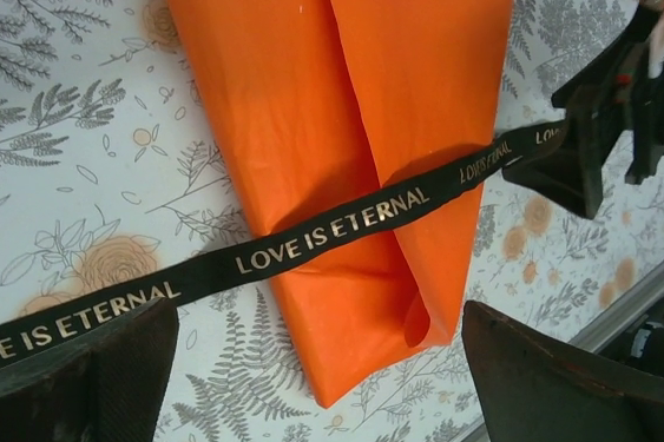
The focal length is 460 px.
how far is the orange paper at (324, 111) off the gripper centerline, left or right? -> right: 0.3 cm
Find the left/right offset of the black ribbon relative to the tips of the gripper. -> right: 4.9 cm
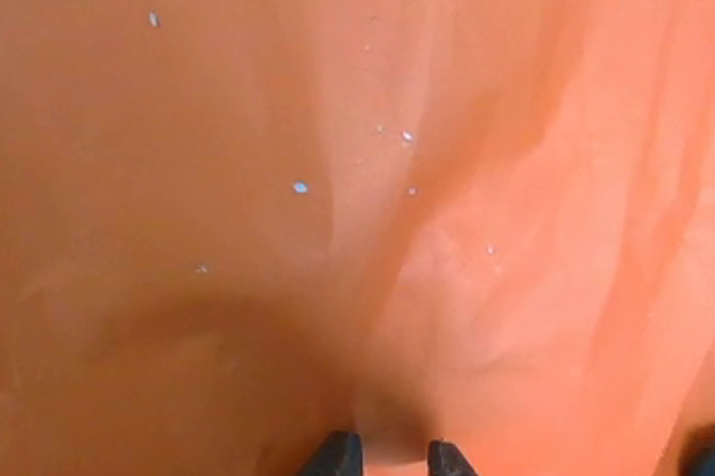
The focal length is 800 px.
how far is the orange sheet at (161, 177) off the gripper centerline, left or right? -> left: 3.7 cm
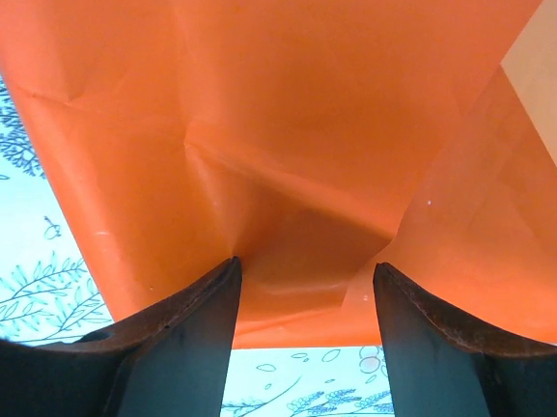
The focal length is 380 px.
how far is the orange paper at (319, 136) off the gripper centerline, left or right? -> right: 0.5 cm
